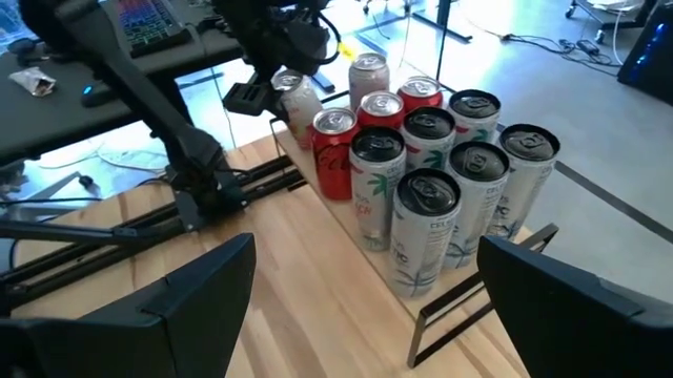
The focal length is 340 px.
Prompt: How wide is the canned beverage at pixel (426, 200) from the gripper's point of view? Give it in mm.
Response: 52

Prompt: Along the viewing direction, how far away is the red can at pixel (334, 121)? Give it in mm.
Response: 424

